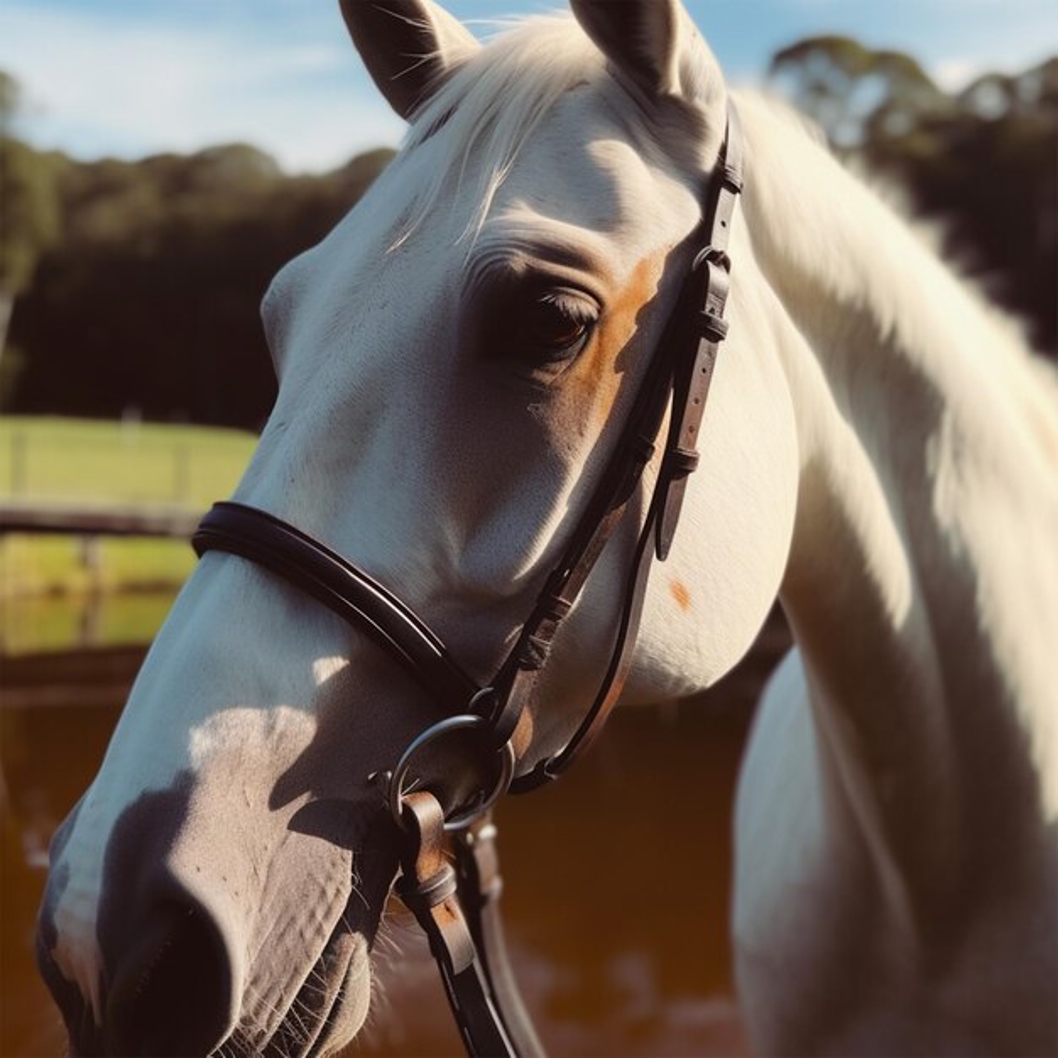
[request] I'm curious how wide the metal ring at (431,737) is. (Unit: cm)
[reply] Around 7.5 centimeters
[request] Depth to the metal ring at (431,737), please. (Unit: cm)
[reply] Around 96.0 centimeters
